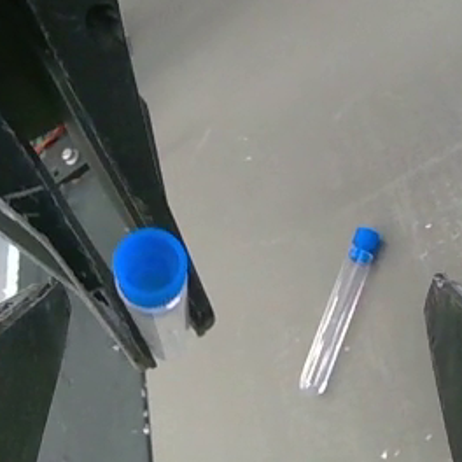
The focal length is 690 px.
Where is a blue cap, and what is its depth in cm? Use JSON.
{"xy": [149, 259], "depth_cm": 11.8}
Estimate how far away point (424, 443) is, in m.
0.296
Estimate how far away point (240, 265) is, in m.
0.407
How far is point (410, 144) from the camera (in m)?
0.373
